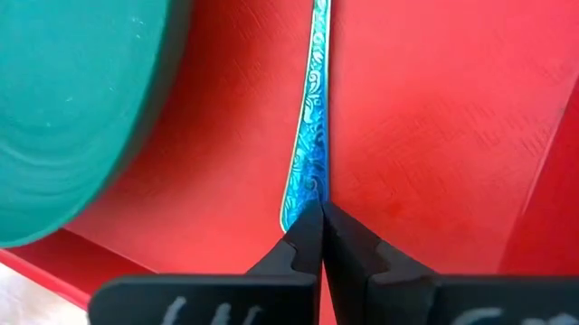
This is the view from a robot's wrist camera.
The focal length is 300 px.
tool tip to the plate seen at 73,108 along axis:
55 mm.
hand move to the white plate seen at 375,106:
No white plate in this image.
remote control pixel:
Not in frame.
